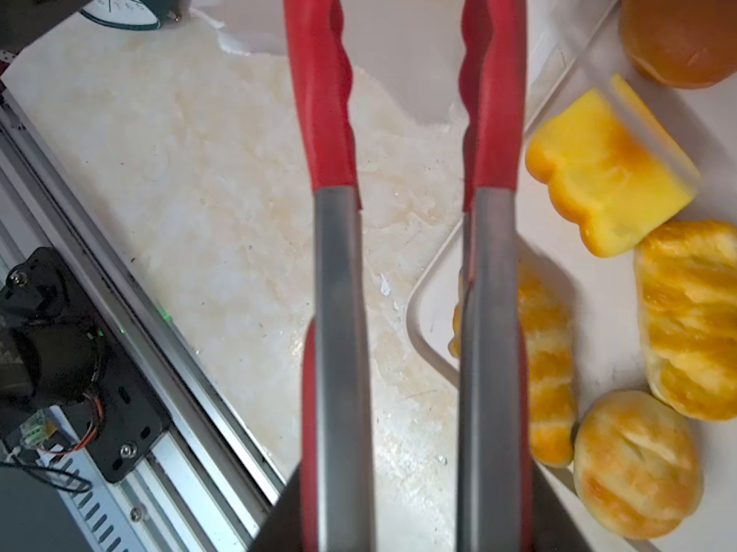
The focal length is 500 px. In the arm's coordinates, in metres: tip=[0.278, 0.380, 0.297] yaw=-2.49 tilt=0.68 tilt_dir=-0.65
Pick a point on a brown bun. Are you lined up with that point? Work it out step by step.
Brown bun: at (699, 13)
Going straight down, the gripper lands at: (413, 493)
Gap right in the image: about 0.139 m
Gap up in the image: about 0.207 m
Image right, in the arm's axes = (cos(yaw), sin(yaw)) = (cos(-2.49), sin(-2.49)) = (-0.795, -0.606)
Image up, in the arm's axes = (-sin(yaw), cos(yaw)) = (0.606, -0.795)
Move = gap right * image right + gap up * image up = 0.139 * (-0.795, -0.606) + 0.207 * (0.606, -0.795) = (0.015, -0.249) m
New position = tip + move = (0.278, 0.380) + (0.015, -0.249) = (0.293, 0.131) m
Length of the move = sqrt(0.015^2 + (-0.249)^2) = 0.249 m
Lined up (within 0.02 m)? 0.249 >= 0.02, so no
